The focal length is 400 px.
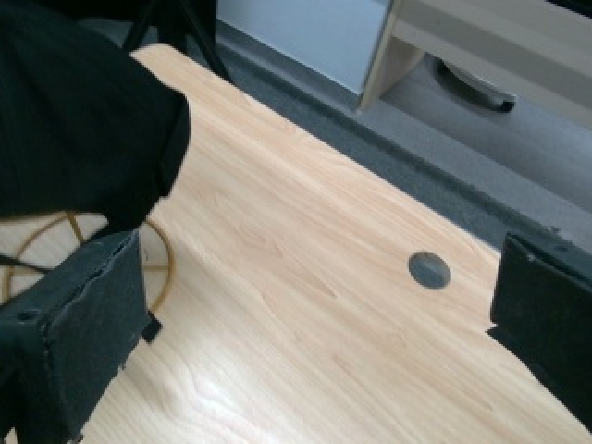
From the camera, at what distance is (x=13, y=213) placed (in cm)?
19.8

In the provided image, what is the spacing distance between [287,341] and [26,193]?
25.8 centimetres

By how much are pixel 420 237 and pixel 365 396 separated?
20.4 cm

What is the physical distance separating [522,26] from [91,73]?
1291 millimetres

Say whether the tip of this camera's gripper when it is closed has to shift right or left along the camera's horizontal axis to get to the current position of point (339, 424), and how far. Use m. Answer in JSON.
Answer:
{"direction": "right", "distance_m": 0.032}

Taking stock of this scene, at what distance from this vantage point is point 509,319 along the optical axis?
3.41 inches

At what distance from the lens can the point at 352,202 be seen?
50.3 cm

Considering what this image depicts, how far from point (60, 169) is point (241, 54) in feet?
5.509

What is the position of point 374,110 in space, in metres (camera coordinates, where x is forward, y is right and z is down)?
(1.631, 0.316, -0.452)

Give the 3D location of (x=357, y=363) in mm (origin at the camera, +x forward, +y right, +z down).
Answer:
(380, 58, 133)

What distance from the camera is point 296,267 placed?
433mm

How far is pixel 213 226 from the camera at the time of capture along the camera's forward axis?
0.448 meters

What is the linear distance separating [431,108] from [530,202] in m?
0.546

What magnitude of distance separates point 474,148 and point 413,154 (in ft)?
0.879

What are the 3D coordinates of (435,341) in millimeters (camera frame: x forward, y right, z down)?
(407, 140, 120)

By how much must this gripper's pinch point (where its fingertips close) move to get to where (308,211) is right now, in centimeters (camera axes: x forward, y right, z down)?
(36.9, 0.9, -1.9)

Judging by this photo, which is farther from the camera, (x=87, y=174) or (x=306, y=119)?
(x=306, y=119)

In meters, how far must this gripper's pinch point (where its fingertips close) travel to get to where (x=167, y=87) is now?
0.221

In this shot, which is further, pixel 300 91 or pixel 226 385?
pixel 300 91

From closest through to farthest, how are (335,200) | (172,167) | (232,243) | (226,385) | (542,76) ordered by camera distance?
1. (172,167)
2. (226,385)
3. (232,243)
4. (335,200)
5. (542,76)

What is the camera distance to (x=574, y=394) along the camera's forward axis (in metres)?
0.072

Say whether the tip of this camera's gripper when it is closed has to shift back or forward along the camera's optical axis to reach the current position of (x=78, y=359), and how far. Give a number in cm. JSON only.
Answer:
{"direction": "back", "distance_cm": 4.7}

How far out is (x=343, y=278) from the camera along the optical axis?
0.434m

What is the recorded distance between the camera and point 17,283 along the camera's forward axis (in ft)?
1.220

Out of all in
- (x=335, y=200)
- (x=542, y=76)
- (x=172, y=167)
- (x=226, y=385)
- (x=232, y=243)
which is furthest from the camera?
(x=542, y=76)

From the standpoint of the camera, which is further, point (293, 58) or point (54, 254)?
point (293, 58)

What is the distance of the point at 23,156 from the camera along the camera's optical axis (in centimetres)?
19.7
